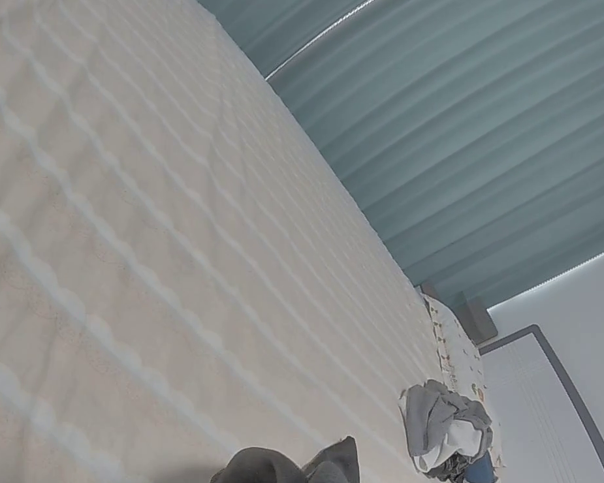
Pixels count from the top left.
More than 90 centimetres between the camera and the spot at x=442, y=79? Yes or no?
Yes.

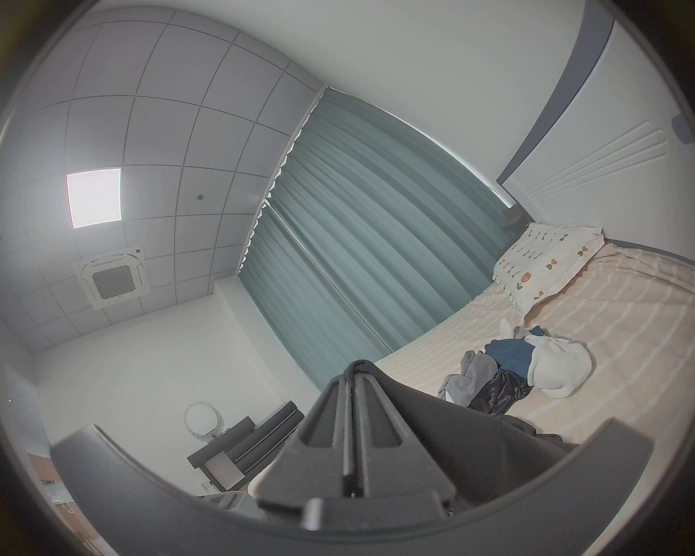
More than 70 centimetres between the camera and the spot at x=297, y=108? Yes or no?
Yes.

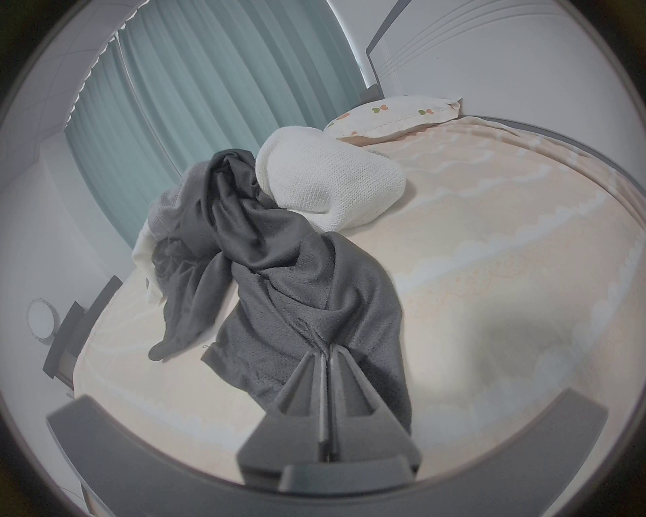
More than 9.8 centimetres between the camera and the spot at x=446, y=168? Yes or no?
Yes.

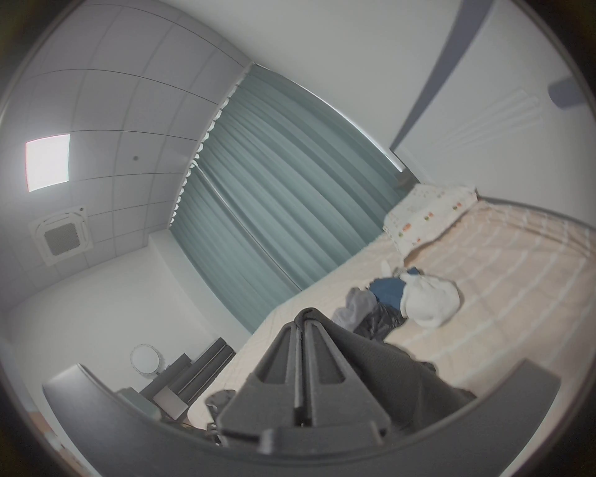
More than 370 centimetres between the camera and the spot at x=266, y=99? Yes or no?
No.

